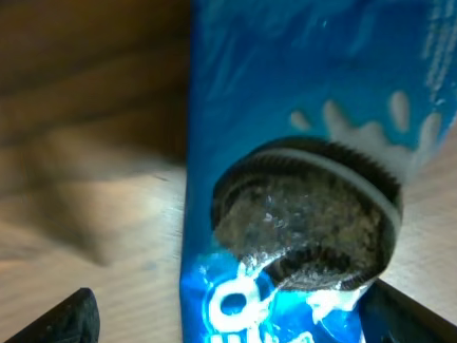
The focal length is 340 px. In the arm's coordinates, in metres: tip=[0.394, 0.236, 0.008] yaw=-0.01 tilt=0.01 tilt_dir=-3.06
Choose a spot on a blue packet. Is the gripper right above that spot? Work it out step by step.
Blue packet: pixel (335, 80)
Where the gripper would land: (220, 314)
Offset right in the image: about 0.020 m
Offset up in the image: about 0.063 m
Image right, in the arm's axes = (cos(yaw), sin(yaw)) = (cos(-0.01), sin(-0.01)) = (1.000, -0.010)
Image up, in the arm's axes = (-sin(yaw), cos(yaw)) = (0.010, 1.000)
Move = offset right * image right + offset up * image up = 0.020 * (1.000, -0.010) + 0.063 * (0.010, 1.000) = (0.021, 0.063) m
Goal = tip + move = (0.394, 0.236) + (0.021, 0.063) = (0.415, 0.299) m
Distance to move = sqrt(0.021^2 + 0.063^2) = 0.066 m
Lined up (within 0.02 m)? 0.066 >= 0.02, so no
